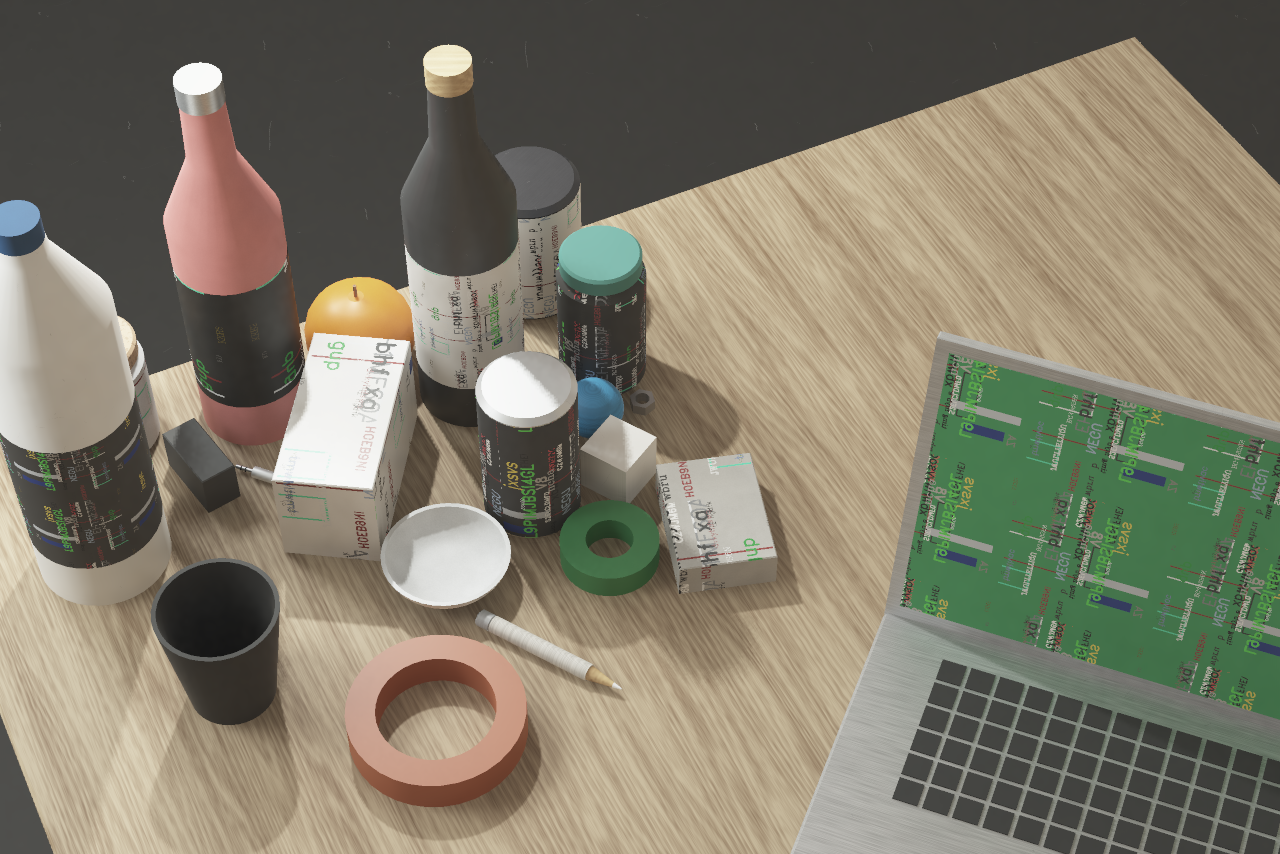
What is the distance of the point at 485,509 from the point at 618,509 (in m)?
0.092

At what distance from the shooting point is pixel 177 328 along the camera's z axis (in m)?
2.778

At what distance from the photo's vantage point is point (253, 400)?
1618 millimetres

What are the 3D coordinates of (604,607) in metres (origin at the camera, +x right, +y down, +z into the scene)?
(-0.023, 0.119, 1.561)

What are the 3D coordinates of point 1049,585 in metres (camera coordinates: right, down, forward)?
(0.257, 0.099, 1.485)

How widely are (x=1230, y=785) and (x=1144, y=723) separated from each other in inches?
2.57

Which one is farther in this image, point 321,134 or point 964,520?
point 321,134

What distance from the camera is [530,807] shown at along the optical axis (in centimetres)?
146.0

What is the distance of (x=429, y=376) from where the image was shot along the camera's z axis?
1641 mm

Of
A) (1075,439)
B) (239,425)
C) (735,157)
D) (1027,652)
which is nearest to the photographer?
(1075,439)

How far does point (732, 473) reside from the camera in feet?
5.252

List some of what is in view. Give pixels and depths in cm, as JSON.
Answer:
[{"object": "bottle", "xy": [73, 422], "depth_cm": 142.8}]

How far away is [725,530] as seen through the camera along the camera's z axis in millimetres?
1569

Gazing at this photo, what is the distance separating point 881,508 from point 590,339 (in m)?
0.231

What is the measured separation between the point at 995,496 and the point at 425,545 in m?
0.386

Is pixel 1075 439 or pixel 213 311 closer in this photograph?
pixel 1075 439

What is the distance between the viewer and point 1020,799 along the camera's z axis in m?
1.450

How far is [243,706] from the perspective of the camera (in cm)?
148.3
